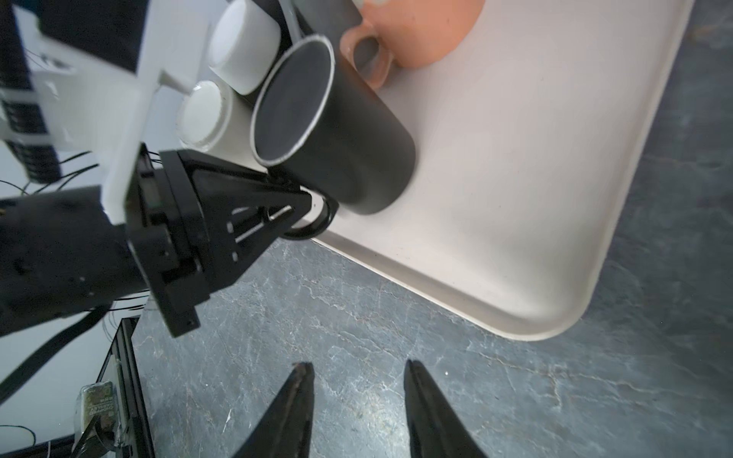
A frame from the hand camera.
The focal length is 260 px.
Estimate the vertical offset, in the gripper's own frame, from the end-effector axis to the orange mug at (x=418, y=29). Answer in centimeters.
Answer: up 12.5
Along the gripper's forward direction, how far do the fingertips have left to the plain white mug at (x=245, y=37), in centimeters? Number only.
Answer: 20.6
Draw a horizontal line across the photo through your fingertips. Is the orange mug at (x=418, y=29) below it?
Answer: no
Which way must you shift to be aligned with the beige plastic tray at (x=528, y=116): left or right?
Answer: right
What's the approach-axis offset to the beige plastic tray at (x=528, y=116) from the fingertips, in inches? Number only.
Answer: 4.7
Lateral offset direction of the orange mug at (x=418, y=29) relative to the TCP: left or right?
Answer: right
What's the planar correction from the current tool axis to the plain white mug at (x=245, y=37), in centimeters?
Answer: left 9.4; up 12.5
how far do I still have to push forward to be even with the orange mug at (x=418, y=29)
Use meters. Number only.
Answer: 0.173
